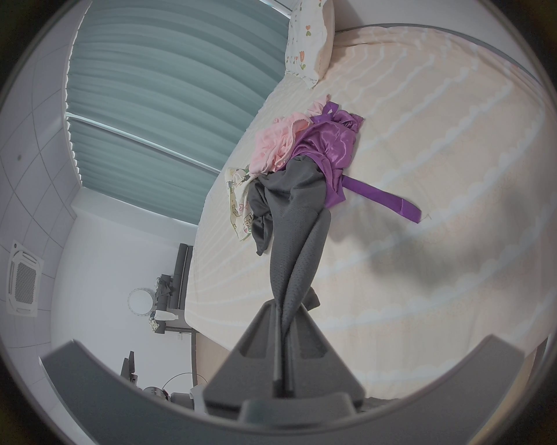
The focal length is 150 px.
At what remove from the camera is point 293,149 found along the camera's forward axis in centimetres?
27.5

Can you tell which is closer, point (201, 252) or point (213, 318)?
point (213, 318)

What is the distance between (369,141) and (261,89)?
1.450 meters

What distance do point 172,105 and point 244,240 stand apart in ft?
5.466

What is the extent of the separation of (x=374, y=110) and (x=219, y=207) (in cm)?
93.2

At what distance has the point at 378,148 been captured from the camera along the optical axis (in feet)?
0.633

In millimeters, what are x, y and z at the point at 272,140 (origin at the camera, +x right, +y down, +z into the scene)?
(-13, -204, 347)

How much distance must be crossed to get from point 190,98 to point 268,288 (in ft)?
5.723

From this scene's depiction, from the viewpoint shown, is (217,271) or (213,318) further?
(217,271)

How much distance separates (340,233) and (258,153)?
0.297 metres

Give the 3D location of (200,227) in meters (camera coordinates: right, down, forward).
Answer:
(-0.804, 0.052, 1.459)

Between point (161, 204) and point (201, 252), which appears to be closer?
point (201, 252)

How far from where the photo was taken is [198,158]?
167.4 centimetres

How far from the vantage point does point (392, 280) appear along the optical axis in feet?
0.456

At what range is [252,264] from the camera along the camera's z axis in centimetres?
40.0

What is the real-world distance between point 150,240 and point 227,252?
2.895 metres

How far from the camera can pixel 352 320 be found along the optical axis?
159 mm

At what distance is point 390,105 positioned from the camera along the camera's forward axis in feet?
0.596

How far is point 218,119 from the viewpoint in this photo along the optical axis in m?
1.308

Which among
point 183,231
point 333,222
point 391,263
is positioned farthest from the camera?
point 183,231

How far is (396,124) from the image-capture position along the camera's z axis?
0.172 metres

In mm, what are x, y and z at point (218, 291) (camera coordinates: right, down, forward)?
(-242, 281, 559)

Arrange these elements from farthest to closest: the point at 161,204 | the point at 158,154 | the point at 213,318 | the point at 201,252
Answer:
the point at 161,204
the point at 158,154
the point at 201,252
the point at 213,318
